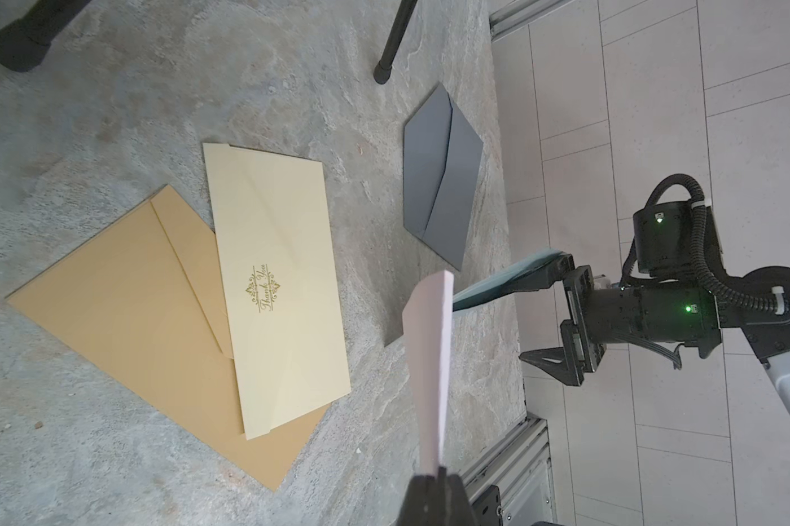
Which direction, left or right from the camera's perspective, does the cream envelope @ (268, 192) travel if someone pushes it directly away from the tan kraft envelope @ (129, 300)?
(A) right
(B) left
(A)

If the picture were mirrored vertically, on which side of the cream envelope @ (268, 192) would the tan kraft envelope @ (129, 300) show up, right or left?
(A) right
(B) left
(B)

